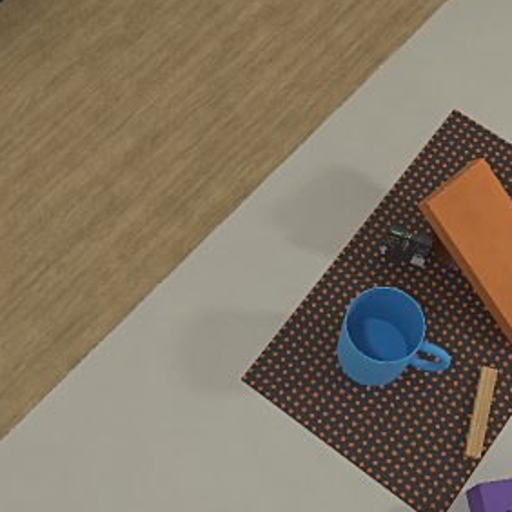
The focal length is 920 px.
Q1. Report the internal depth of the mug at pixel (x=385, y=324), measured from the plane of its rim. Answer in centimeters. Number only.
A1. 9

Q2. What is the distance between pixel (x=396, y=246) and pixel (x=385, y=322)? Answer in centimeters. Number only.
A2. 9

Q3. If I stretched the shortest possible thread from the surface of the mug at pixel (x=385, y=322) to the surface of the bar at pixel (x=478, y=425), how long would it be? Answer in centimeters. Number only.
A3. 5

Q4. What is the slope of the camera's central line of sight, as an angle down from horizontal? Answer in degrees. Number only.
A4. 68

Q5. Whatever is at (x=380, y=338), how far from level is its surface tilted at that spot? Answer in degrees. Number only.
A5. 0

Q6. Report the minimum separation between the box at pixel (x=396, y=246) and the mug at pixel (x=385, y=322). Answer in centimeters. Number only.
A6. 7

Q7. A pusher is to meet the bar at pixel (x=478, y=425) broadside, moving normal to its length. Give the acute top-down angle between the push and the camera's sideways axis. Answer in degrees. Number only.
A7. 14

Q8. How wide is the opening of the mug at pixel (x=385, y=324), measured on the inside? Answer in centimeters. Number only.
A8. 8

